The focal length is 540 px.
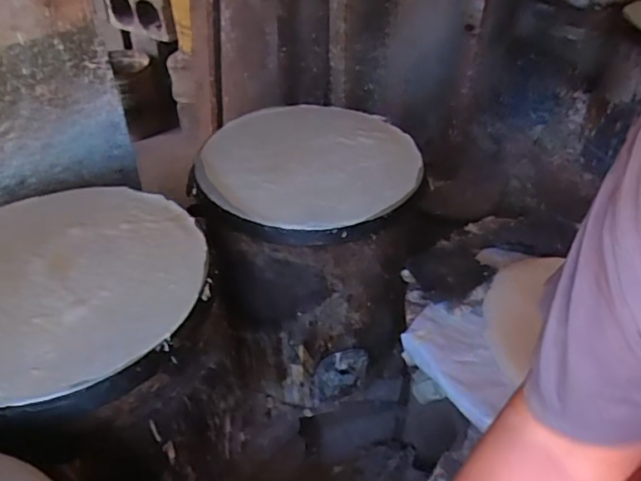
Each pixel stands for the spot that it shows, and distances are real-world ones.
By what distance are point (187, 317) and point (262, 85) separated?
1393 millimetres

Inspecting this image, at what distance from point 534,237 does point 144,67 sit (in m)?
1.875

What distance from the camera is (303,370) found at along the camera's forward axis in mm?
1026

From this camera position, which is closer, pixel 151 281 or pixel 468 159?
pixel 151 281

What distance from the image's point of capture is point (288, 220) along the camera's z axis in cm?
78.7

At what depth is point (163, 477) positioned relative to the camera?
734 mm

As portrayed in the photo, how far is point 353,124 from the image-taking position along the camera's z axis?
1002 millimetres

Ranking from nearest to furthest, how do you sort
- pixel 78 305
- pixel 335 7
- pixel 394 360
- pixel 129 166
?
pixel 78 305 < pixel 129 166 < pixel 394 360 < pixel 335 7

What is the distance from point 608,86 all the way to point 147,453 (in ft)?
5.260

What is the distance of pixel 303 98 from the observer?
72.52 inches

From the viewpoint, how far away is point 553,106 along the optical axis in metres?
1.906

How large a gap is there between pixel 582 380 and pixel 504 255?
0.775 m

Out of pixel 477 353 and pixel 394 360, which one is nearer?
pixel 477 353

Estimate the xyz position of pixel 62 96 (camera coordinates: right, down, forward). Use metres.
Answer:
(-0.424, -0.237, 0.887)

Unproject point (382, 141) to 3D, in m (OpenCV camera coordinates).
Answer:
(0.109, -0.177, 0.965)

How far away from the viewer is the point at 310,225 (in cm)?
78.5

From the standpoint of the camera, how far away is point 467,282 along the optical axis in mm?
953

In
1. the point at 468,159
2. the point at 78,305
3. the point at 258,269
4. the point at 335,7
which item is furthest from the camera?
the point at 468,159

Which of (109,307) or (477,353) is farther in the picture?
(477,353)

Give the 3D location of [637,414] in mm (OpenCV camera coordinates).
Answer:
(169, 92, 290)

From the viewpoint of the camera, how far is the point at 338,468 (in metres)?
1.316

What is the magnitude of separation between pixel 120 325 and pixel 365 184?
41.8cm

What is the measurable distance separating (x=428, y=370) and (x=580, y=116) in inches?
54.68
